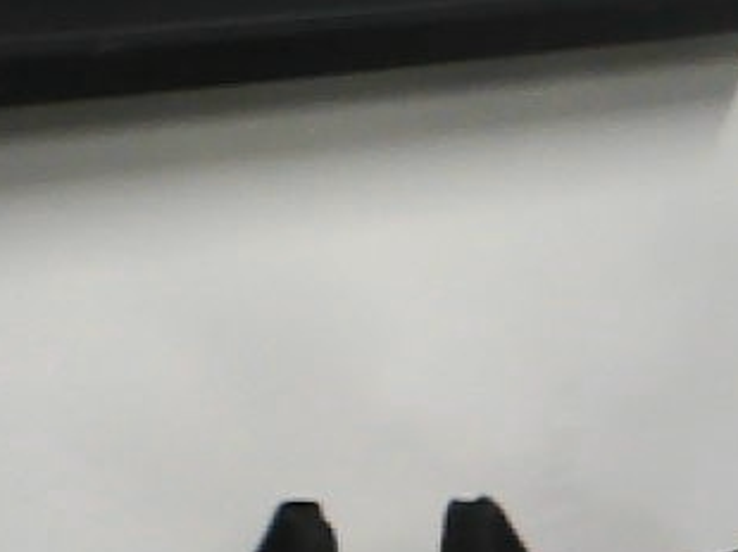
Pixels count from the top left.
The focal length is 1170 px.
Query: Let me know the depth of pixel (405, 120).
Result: 47.7 centimetres
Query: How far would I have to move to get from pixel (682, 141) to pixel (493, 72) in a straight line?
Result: 10.5 centimetres
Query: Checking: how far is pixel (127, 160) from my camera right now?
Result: 43.8 centimetres
